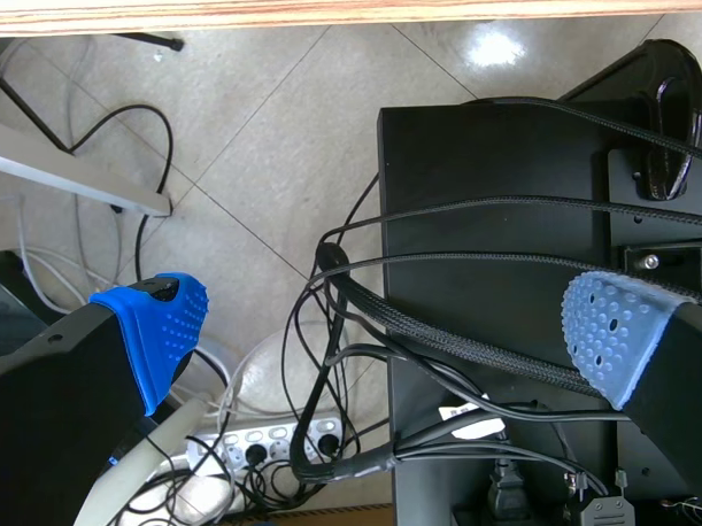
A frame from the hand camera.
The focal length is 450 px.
what's the real distance the spot at pixel (333, 108) to the spot at pixel (462, 216) 56 cm
Checking: how far is the spot at pixel (89, 93) from my camera right now? 80 cm
From the camera, how far is the spot at pixel (156, 136)? 80 cm
Based on this photo, what's the distance between the spot at pixel (89, 93) and the spot at pixel (324, 447)? 76 cm
